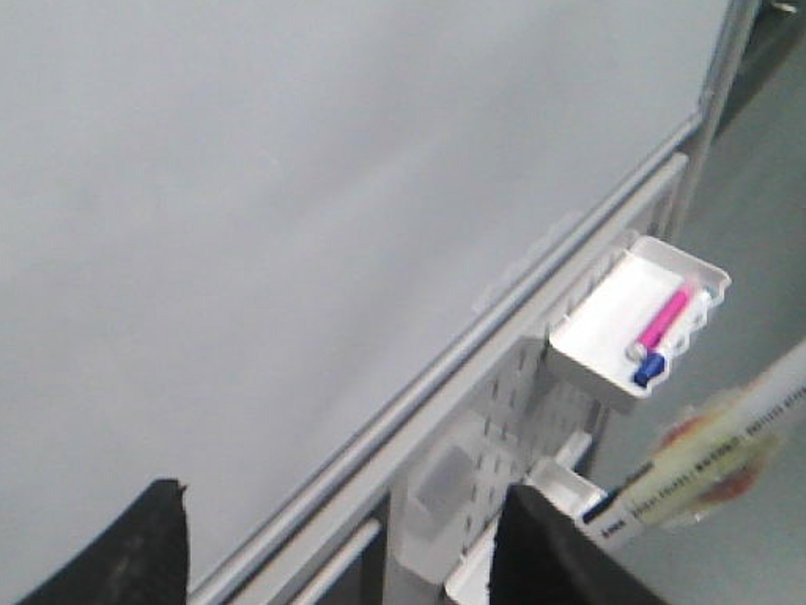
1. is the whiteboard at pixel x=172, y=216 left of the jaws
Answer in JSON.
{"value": true}
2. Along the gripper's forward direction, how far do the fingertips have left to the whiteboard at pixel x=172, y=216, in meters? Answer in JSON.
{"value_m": 0.115}
